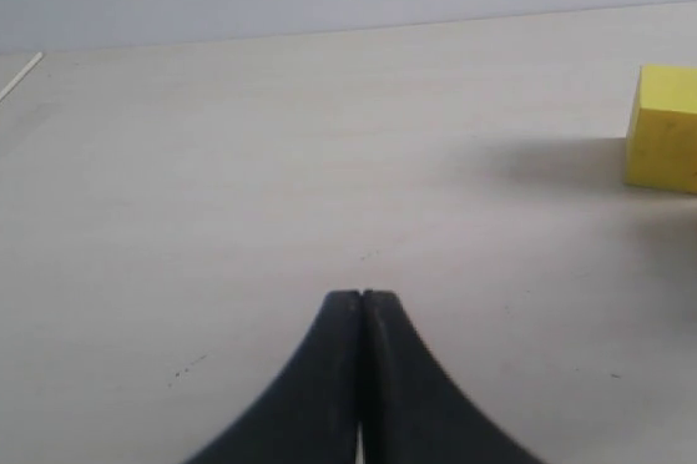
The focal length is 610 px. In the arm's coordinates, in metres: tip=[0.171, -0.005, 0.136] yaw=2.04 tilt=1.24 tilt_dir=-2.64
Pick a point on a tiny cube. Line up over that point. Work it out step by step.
Tiny cube: pixel (691, 114)
Where the gripper would land: below the image
Gap right in the image ≈ 0.184 m
Gap up in the image ≈ 0.234 m
Image right, in the arm's axes = (cos(yaw), sin(yaw)) = (cos(2.04), sin(2.04)) = (-0.452, 0.892)
Image up, in the arm's axes = (-sin(yaw), cos(yaw)) = (-0.892, -0.452)
Move = gap right · image right + gap up · image up = 0.184 · (-0.452, 0.892) + 0.234 · (-0.892, -0.452) = (-0.292, 0.058) m
New position = tip + move = (0.171, -0.005) + (-0.292, 0.058) = (-0.121, 0.053) m
Length of the move = √((-0.292)² + 0.058²) = 0.298 m
Lined up before the move (within 0.02 m)? 0.298 ≥ 0.02, so no
